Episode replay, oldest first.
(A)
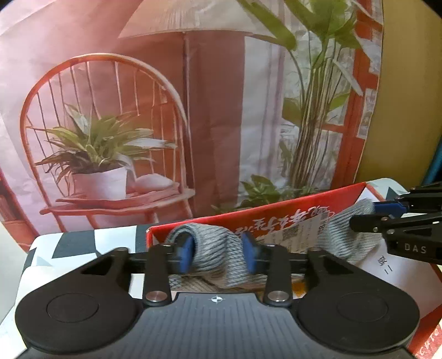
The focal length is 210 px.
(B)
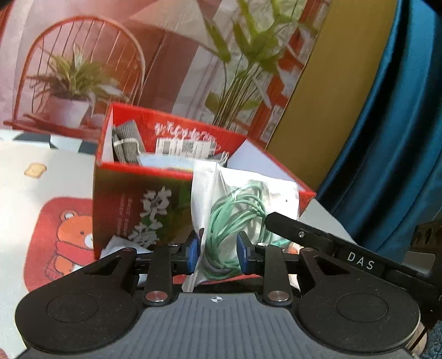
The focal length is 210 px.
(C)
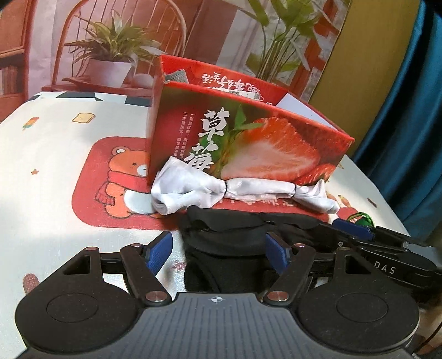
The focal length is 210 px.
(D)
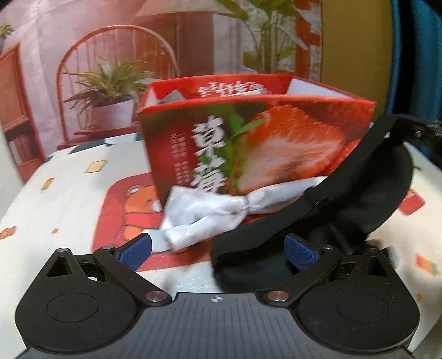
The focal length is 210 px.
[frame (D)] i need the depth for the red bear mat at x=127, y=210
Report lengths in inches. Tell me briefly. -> 9.8 inches or so.
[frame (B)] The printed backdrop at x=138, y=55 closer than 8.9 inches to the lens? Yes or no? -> no
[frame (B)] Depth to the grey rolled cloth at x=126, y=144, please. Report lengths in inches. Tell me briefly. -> 12.3 inches, roughly.
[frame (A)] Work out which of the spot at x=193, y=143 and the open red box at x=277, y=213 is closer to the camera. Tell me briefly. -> The open red box at x=277, y=213 is closer.
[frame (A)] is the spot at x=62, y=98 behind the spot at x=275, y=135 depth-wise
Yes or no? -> no
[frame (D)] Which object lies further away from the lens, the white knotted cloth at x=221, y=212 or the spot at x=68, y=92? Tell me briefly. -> the spot at x=68, y=92
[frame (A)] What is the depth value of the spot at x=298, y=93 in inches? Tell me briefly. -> Estimated at 15.7 inches.
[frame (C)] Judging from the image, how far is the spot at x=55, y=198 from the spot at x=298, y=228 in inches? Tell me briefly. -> Estimated: 11.5 inches.
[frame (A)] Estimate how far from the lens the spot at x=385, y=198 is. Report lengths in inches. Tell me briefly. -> Maybe 15.7 inches.
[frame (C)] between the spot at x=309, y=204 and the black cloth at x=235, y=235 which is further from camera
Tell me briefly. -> The more distant is the spot at x=309, y=204.
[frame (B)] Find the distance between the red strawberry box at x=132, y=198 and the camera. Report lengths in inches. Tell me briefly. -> Approximately 6.9 inches.
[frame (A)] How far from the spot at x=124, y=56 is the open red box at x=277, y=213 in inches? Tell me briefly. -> My estimate is 14.4 inches.
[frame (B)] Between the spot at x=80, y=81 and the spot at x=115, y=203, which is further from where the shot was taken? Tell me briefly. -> Probably the spot at x=80, y=81.
